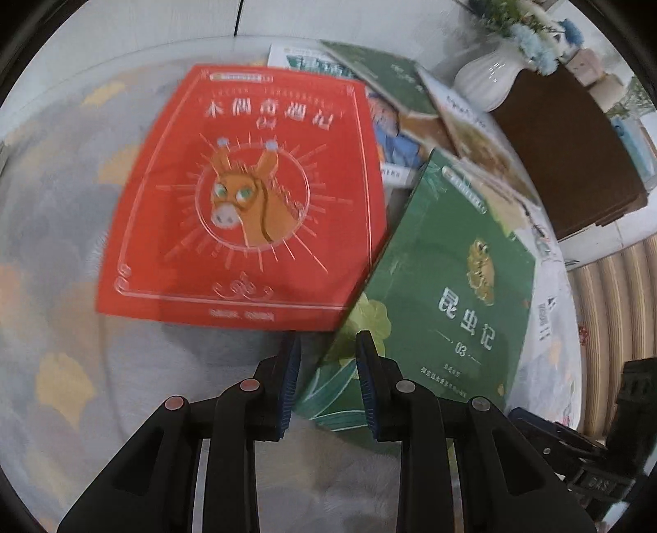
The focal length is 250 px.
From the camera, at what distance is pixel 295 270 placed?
0.127 metres

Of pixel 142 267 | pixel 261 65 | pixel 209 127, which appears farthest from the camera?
pixel 261 65

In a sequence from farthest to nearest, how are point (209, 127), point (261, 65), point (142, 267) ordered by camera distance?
point (261, 65) → point (209, 127) → point (142, 267)

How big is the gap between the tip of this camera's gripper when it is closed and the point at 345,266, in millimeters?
40

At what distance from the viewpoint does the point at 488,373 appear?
0.148 meters

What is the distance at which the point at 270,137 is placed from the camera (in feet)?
0.475

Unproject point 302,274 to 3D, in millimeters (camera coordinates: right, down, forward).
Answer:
(-12, 0, 128)

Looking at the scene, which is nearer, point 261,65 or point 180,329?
point 180,329

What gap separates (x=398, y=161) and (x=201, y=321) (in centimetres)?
17.8

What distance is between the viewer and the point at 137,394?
0.088 metres

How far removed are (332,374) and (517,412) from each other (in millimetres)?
182

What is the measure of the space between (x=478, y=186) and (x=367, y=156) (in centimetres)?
13.0

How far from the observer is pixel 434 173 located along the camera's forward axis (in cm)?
17.3

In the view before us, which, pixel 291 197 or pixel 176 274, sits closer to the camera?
pixel 176 274

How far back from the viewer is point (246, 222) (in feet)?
0.414

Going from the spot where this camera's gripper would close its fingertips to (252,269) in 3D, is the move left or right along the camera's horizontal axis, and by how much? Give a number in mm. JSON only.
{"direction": "left", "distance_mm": 36}

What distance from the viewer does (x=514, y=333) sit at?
6.57 inches

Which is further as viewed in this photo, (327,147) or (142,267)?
(327,147)

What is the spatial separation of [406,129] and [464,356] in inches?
7.69

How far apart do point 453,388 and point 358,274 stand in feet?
0.323

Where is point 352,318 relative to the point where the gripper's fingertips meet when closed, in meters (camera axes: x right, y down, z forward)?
(0.014, -0.011, -0.002)

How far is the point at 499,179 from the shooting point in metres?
0.223

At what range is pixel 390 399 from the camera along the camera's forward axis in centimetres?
7.4

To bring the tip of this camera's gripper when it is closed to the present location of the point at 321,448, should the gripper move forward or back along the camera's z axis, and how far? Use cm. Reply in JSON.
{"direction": "back", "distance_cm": 1.9}

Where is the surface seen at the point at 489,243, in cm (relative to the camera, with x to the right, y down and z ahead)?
(13.5, -2.4, 17.6)

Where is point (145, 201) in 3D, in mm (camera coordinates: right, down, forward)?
(-102, -40, 112)

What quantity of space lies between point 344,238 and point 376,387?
8.4 centimetres
